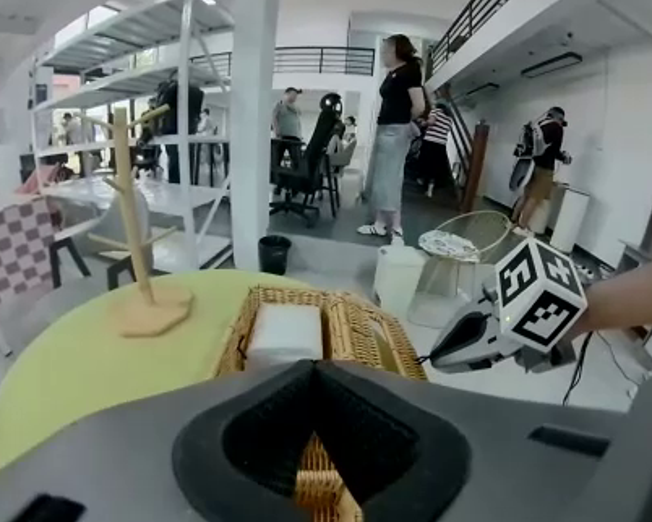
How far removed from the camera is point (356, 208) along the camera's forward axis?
2849 millimetres

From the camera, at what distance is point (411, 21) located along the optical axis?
4720 millimetres

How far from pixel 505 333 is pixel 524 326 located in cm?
1.8

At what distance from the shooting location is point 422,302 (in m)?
1.852

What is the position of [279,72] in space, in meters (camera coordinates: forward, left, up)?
(5.481, 1.211, 5.149)

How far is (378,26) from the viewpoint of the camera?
500.4cm

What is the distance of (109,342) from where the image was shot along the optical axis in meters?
0.302

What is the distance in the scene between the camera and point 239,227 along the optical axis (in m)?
1.775

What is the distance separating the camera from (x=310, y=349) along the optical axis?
0.930 feet

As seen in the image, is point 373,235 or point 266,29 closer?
point 266,29

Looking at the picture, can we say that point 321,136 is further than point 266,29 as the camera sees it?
Yes

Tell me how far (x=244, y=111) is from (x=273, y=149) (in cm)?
42.4

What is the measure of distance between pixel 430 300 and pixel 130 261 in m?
1.933

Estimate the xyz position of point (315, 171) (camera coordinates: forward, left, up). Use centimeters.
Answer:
(195.2, 8.4, 75.2)

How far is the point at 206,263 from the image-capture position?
5.451 feet

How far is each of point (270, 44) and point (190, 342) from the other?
72.98 inches

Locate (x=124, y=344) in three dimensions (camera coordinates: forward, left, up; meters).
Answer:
(0.309, 0.314, -0.139)

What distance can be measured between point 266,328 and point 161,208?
4.766 feet

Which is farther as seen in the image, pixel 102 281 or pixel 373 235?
pixel 373 235

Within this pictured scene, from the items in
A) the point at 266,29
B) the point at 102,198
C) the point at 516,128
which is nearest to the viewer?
the point at 266,29

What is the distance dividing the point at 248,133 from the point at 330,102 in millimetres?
735

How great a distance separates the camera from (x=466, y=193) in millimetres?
3040

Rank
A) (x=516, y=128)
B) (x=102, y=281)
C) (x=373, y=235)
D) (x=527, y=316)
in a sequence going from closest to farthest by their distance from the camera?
(x=527, y=316)
(x=102, y=281)
(x=373, y=235)
(x=516, y=128)
